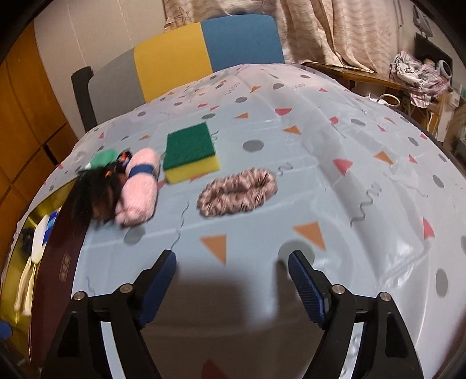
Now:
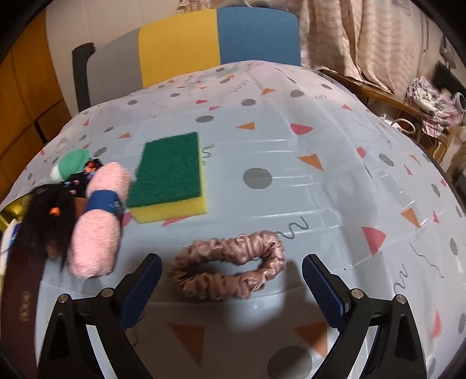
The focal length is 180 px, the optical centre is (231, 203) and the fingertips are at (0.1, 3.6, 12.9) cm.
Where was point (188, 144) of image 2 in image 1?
[200, 129]
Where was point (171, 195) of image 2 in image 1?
[194, 157]
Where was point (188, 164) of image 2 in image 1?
[203, 139]
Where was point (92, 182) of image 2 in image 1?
[130, 162]
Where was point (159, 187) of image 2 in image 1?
[184, 154]
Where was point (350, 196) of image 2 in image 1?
[322, 144]
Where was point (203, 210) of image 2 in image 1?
[217, 167]
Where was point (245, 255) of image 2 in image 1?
[248, 182]
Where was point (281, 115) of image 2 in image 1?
[267, 104]
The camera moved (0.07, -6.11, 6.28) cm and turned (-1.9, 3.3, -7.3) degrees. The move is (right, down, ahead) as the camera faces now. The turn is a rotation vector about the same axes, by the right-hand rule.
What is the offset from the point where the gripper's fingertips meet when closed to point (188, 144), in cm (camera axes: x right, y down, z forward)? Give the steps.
Same point in image 1: (200, 129)
Lens distortion: too large to triangulate
Depth by eye ≈ 18.0 cm
Right of the camera ≈ -4.7 cm
Down from the camera ≈ -6.2 cm
From the fingertips = (right, down, depth) - fingertips = (-4.7, -6.2, 18.0) - (0.1, 3.6, 12.9) = (-4.8, -9.8, 5.1) cm
If I closed now, would that point be between the fingertips? no
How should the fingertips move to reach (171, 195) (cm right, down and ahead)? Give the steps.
Same point in image 1: (194, 157)
Lens distortion: small
Without the rotation = (194, 157) rotated by (1.9, -3.3, 7.3) degrees = (189, 145)
Disparity in y = 145 - 195 = -50 px
Pixels from centre = 145 - 203 = -58 px
Depth = (focal length · move down - pixels from centre · move ahead) / disparity = (180 · (-6.11) - (-58) · 6.28) / (-50) = (-1099.8 - (-364.24)) / (-50) = -735.56 / (-50) = 14.7 cm
Right of the camera ≈ -5.1 cm
Down from the camera ≈ -0.6 cm
From the fingertips = (right, down, depth) - fingertips = (-5.1, -0.6, 14.7) - (0.1, 3.6, 12.9) = (-5.2, -4.2, 1.8) cm
If I closed now, would that point be between the fingertips? no
